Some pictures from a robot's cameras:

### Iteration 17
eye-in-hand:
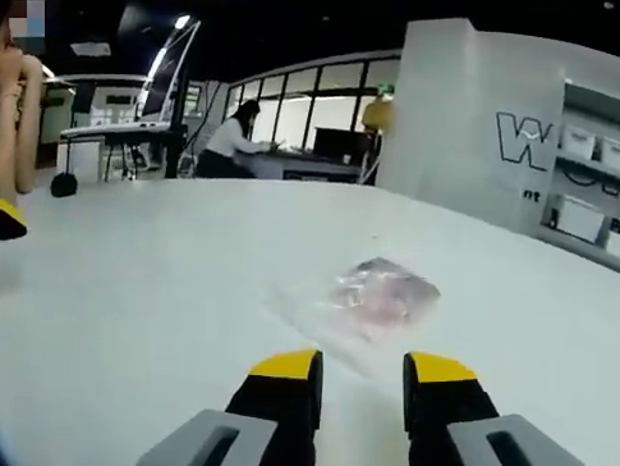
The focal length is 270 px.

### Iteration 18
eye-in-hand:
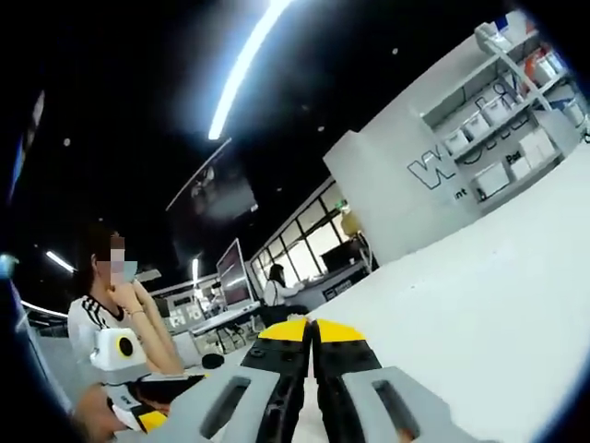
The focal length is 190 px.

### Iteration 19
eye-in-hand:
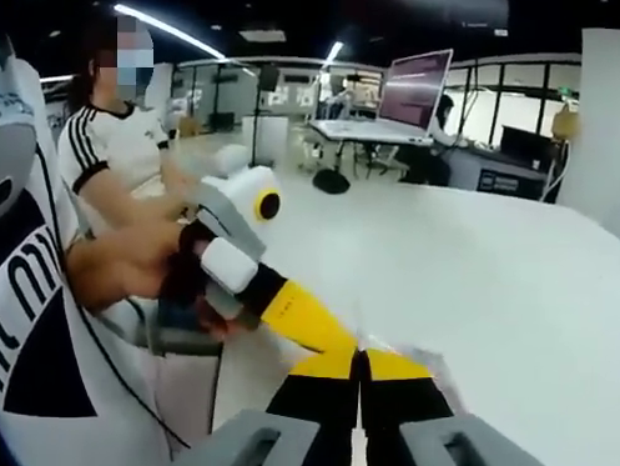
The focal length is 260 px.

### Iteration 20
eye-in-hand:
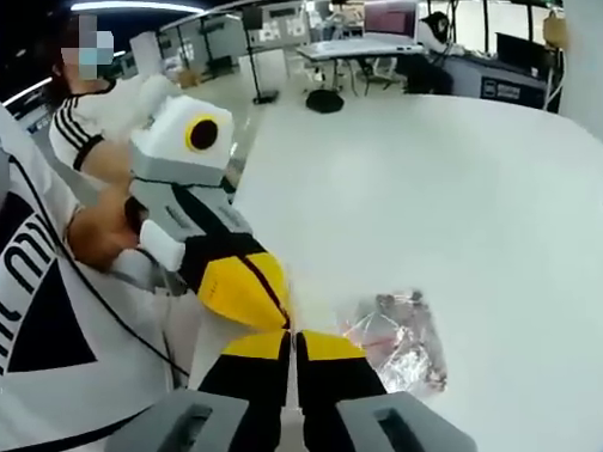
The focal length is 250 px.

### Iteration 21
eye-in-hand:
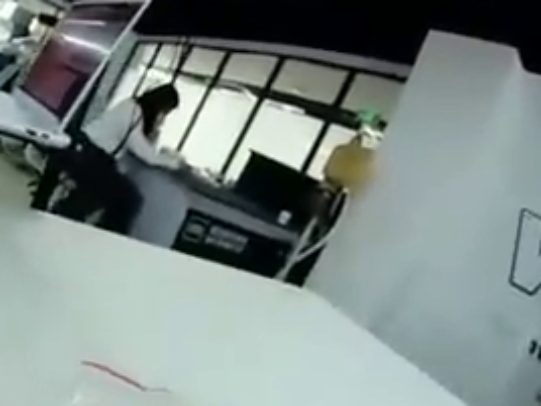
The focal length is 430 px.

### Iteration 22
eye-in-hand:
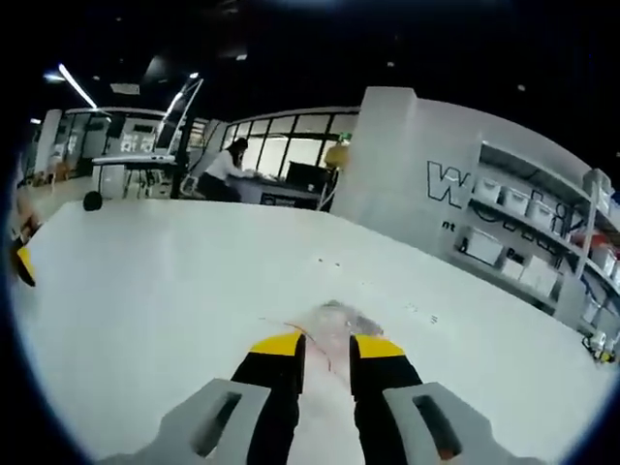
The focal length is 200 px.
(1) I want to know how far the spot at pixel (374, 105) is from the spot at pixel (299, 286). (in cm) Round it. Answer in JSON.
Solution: {"value_cm": 298}
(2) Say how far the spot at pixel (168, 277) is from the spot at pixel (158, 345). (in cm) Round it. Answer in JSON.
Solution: {"value_cm": 11}
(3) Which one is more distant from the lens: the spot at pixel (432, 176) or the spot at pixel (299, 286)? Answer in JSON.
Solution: {"value": "spot at pixel (432, 176)"}
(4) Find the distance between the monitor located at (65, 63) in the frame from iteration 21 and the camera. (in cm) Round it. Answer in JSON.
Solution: {"value_cm": 66}
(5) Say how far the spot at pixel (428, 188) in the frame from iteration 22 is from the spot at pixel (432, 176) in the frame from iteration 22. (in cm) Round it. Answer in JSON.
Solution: {"value_cm": 16}
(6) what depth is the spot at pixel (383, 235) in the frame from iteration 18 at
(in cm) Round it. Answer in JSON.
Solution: {"value_cm": 276}
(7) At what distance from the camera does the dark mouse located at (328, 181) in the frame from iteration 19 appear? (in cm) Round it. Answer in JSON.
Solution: {"value_cm": 57}
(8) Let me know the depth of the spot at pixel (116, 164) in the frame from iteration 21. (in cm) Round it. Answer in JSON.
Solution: {"value_cm": 255}
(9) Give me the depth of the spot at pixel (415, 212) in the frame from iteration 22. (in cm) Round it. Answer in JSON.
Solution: {"value_cm": 241}
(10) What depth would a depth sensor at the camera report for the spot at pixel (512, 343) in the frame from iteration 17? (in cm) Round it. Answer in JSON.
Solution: {"value_cm": 16}
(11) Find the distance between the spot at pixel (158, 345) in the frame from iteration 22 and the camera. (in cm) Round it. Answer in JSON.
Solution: {"value_cm": 11}
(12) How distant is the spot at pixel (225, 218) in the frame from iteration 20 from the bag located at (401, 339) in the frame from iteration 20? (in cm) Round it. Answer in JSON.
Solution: {"value_cm": 15}
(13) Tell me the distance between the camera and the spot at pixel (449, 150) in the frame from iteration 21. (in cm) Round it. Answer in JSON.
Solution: {"value_cm": 267}
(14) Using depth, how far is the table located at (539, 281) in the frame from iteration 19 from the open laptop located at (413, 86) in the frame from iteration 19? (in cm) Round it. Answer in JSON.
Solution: {"value_cm": 60}
